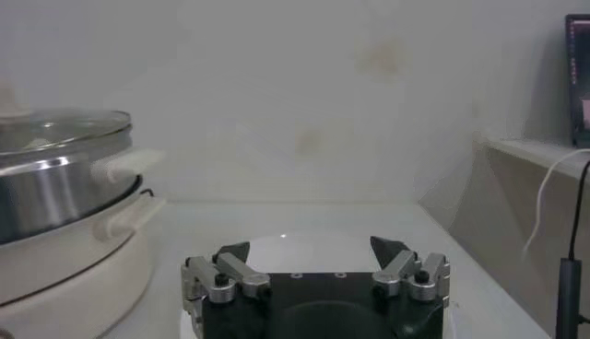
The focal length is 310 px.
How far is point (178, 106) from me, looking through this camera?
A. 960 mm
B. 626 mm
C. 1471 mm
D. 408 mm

B

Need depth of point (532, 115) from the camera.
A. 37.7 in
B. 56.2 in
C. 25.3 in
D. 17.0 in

C

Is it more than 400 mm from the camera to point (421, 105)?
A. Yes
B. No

A

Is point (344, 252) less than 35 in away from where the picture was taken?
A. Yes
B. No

A

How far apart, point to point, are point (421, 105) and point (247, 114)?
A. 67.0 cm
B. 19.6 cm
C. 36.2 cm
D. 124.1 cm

C

